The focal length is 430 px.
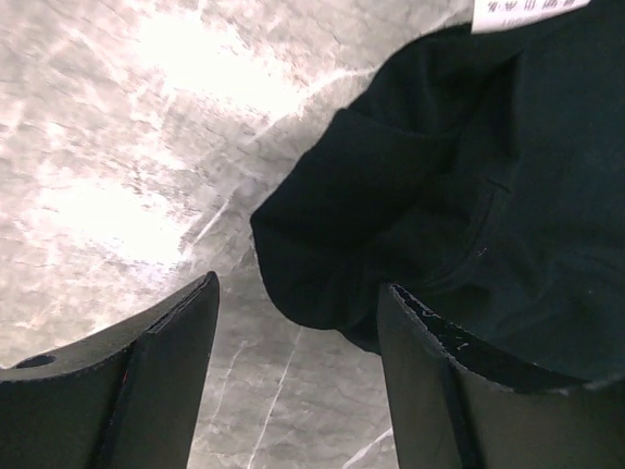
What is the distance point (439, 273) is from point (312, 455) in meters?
0.106

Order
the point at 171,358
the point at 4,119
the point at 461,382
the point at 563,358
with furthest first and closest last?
1. the point at 563,358
2. the point at 4,119
3. the point at 171,358
4. the point at 461,382

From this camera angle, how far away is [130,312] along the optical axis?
0.169 metres

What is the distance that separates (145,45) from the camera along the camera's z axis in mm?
150

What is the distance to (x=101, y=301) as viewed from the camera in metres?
0.167

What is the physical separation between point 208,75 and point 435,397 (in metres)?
0.131

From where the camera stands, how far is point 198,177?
0.529ft

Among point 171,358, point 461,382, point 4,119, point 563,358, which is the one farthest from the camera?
point 563,358

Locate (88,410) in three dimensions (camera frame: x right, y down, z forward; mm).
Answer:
(-35, 28, 66)

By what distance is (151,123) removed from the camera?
155mm

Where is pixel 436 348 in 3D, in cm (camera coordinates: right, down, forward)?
(2.5, 2.3, 8.5)

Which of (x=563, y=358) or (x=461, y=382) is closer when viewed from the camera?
(x=461, y=382)

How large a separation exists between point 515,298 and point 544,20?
0.340ft

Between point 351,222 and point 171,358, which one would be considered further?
point 351,222

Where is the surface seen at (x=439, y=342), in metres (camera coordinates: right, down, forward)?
(0.027, 0.023, 0.089)

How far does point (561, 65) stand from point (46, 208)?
7.99 inches

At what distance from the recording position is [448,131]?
163 millimetres

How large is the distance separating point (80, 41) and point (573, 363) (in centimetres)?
23.6

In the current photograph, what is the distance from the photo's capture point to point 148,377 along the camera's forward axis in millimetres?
89

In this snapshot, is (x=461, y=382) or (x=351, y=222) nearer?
(x=461, y=382)

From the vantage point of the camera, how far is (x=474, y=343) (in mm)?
89

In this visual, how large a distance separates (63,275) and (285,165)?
9.5 cm

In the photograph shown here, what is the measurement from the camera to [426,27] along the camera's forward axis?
160 mm
